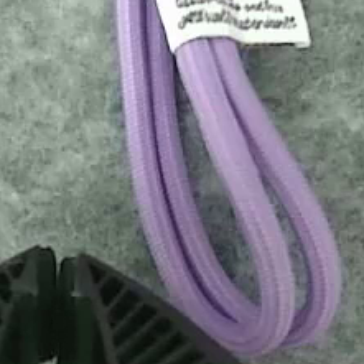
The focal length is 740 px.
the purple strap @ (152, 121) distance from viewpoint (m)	0.131
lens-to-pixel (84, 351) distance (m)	0.115
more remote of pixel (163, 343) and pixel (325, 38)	pixel (325, 38)
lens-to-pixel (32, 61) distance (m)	0.135
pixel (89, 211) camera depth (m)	0.134
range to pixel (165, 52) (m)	0.131
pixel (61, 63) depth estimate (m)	0.135
